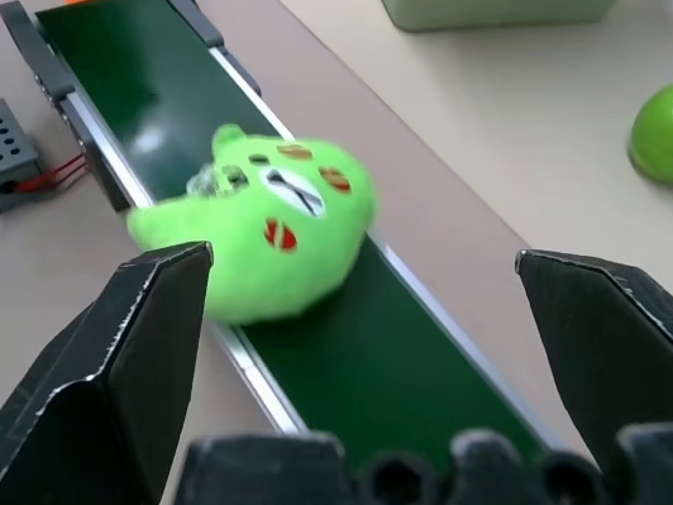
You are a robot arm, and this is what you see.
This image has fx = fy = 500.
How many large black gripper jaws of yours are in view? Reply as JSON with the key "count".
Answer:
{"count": 2}
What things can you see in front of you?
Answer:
I can see a bright green plush toy on a dark green conveyor belt, a round green object, a pale green container and a grey metal box with wires.
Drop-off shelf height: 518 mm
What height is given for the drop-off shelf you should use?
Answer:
518 mm
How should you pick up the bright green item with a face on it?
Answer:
Close the jaws gently around its soft body and lift it without squeezing hard.
I need the actual distance from the spot at (8, 165) to the toy @ (262, 222), not the on-screen one. Reply in plain English.
Answer:
The direct distance between the spot at (8, 165) and the toy @ (262, 222) works out to 0.18 metres.
